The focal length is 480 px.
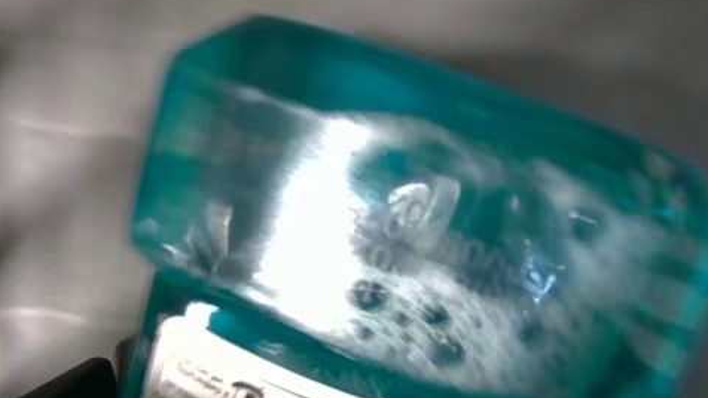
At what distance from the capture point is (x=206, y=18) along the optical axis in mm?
106

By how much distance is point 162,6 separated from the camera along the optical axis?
106 mm

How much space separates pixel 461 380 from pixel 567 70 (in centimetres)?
7.1

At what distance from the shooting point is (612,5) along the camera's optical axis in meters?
0.103

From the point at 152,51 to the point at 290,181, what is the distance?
0.186ft

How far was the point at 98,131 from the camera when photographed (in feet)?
0.357

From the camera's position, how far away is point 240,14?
4.17 inches

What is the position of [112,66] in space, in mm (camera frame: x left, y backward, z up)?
(53, -107, 29)

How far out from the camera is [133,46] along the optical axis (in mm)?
107

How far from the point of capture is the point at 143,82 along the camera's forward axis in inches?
4.23

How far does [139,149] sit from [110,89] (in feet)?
0.047

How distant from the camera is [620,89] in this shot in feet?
0.343

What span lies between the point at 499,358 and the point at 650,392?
0.026m

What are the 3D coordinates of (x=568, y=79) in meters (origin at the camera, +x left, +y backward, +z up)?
(-0.046, -0.105, 0.026)

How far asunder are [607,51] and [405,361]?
80mm

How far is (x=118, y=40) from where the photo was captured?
107 millimetres

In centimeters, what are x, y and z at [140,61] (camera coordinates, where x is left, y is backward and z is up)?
(4.7, -10.7, 3.0)
